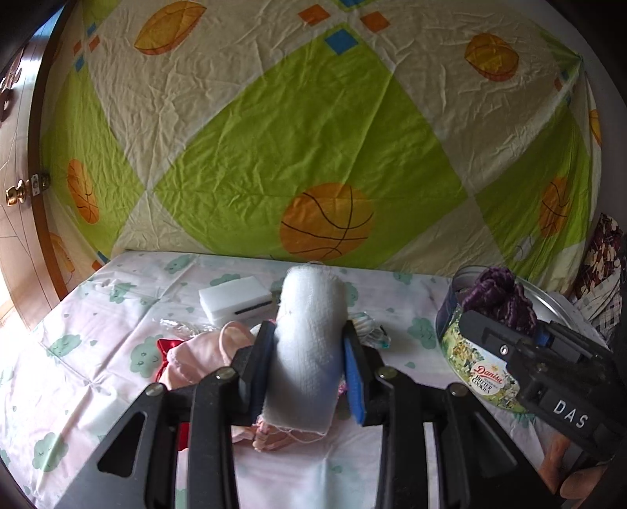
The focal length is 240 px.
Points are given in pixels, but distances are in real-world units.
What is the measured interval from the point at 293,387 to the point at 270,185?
303mm

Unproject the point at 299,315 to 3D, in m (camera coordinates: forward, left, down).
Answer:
(0.104, 0.003, 0.021)

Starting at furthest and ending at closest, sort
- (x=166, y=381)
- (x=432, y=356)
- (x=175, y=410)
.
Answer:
(x=432, y=356), (x=166, y=381), (x=175, y=410)

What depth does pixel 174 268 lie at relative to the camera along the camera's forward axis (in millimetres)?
387

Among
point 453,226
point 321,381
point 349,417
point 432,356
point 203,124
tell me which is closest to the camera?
point 321,381

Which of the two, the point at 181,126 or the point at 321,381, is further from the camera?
the point at 181,126

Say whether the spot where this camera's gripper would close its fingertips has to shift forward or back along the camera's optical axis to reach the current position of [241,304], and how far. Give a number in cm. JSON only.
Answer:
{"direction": "forward", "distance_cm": 15.3}

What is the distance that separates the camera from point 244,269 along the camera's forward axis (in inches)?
15.90

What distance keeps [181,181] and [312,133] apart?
8.64 inches

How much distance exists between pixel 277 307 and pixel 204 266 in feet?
0.581

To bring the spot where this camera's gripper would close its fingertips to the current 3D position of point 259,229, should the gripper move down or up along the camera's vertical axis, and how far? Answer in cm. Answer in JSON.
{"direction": "up", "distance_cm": 9.6}

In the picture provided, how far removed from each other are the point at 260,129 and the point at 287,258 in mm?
222

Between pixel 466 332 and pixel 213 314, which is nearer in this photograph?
pixel 466 332

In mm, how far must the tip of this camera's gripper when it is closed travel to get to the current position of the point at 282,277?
264

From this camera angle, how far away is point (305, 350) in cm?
9.3

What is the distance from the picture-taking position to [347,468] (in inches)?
5.41

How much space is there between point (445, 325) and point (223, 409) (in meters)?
0.287

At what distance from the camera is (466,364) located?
0.210 metres

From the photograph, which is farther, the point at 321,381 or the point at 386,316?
the point at 386,316

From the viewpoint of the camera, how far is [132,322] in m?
0.253

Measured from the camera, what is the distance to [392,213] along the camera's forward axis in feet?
1.170

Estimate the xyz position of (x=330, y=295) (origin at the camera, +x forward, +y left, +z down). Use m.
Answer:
(0.112, -0.011, 0.013)

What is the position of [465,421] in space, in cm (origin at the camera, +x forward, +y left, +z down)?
(4.9, -4.8, 4.6)

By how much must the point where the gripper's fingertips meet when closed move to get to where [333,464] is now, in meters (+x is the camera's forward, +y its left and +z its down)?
(0.010, -0.021, 0.121)

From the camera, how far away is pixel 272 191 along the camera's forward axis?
0.339 metres

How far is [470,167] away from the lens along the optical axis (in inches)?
11.91

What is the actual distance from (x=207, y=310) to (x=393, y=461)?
267mm
